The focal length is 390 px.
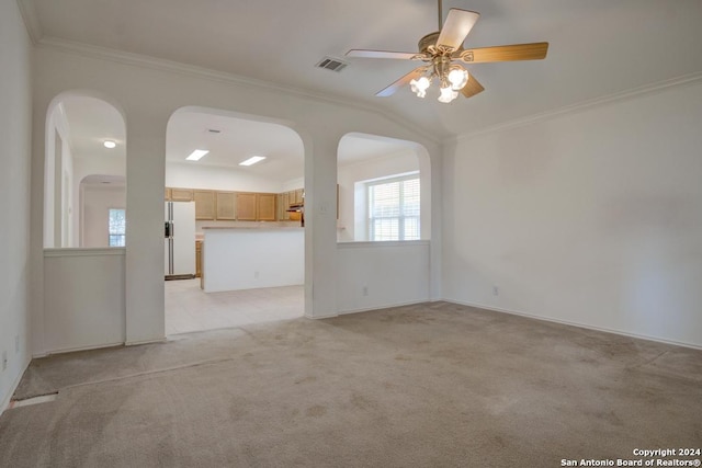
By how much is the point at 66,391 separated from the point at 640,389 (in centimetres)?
367

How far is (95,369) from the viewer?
9.34ft

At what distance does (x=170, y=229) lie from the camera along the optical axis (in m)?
8.32

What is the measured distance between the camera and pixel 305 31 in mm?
3127

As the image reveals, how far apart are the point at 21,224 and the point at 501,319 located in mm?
4532

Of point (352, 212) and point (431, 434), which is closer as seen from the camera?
point (431, 434)

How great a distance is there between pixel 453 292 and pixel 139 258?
397 cm

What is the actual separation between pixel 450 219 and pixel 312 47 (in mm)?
3128

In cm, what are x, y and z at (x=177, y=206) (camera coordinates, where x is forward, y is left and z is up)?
(841, 376, 59)

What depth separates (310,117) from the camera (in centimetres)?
440

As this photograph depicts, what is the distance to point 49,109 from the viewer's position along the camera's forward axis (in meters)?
3.14

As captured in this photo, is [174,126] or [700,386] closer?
[700,386]

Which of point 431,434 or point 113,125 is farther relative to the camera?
point 113,125

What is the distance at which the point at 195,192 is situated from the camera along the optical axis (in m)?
9.01

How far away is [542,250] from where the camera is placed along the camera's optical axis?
4.49 metres

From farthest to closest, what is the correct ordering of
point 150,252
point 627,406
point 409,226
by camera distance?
point 409,226 → point 150,252 → point 627,406

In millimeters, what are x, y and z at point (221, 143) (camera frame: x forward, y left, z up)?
(6727, 2248, 1574)

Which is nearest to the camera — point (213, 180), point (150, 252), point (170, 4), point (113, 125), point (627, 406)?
point (627, 406)

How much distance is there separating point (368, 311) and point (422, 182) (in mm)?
2053

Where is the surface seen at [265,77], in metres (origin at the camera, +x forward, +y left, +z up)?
(3.95, 0.86, 1.59)

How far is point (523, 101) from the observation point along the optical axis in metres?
4.24

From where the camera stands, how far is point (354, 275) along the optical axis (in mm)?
4871

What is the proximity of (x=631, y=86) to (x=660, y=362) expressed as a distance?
2479mm
